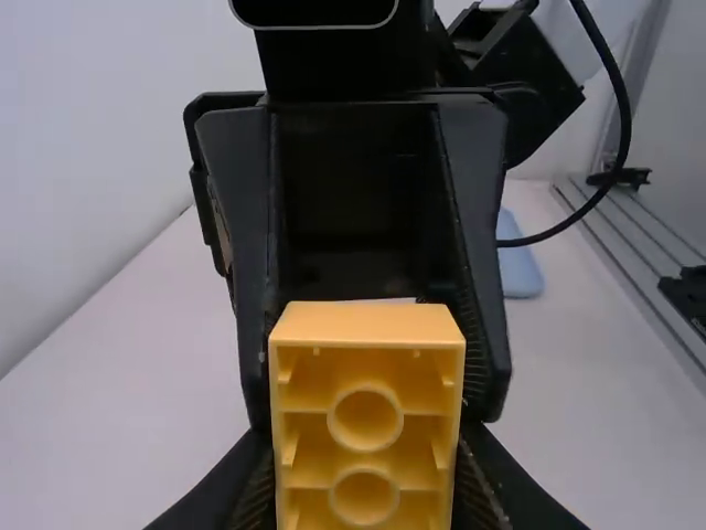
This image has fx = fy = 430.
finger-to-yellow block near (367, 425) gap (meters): 0.019
